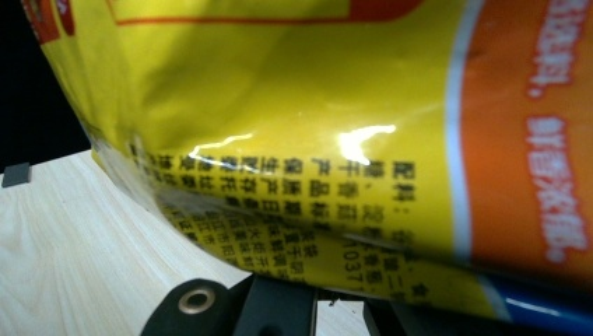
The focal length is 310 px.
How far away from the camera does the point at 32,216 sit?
272mm

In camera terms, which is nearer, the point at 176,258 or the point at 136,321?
the point at 136,321

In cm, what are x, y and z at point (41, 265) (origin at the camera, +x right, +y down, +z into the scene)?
(-18.9, 7.2, 22.4)

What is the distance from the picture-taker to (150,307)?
7.70 inches

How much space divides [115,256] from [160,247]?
3.2 centimetres

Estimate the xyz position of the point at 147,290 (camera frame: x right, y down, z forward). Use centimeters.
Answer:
(-10.1, 8.4, 20.6)

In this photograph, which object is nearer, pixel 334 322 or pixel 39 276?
pixel 334 322

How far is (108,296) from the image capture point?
0.664ft

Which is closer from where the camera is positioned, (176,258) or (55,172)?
(176,258)

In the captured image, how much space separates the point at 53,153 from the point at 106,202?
0.517 feet

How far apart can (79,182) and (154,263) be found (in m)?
0.162

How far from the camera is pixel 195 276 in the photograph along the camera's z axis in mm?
217

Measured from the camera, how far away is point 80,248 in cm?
23.9

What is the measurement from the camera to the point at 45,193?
0.987 feet

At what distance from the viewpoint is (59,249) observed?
0.237m

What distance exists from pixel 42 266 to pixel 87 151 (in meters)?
0.195

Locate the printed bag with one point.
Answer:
[315,140]

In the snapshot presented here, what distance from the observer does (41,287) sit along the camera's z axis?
0.680ft
